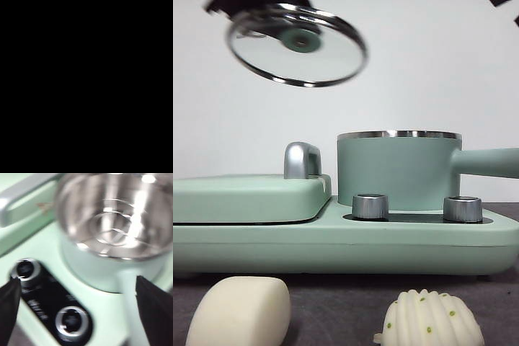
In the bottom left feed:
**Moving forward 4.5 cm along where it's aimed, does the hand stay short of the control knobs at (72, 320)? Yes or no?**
yes

